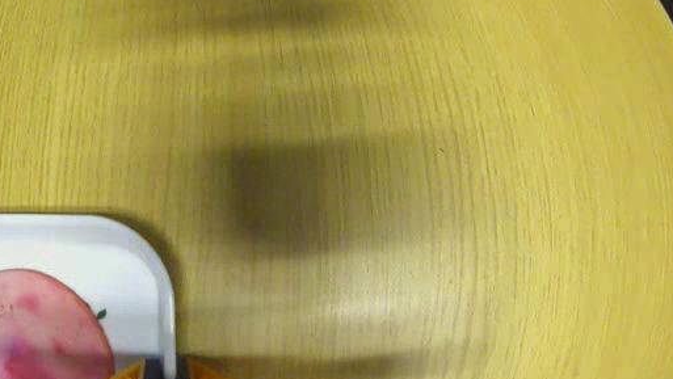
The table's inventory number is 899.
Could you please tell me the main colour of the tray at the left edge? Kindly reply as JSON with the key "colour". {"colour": "white"}
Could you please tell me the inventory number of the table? The table's inventory number is 899.
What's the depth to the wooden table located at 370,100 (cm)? The wooden table located at 370,100 sits about 17.5cm away.
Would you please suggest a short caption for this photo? Pale tray on a wood-grain tabletop
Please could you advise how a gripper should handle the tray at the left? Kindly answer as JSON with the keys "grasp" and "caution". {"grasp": "grip the rim gently and keep the tray level", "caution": "avoid tilting it, so that anything on it does not slide off"}
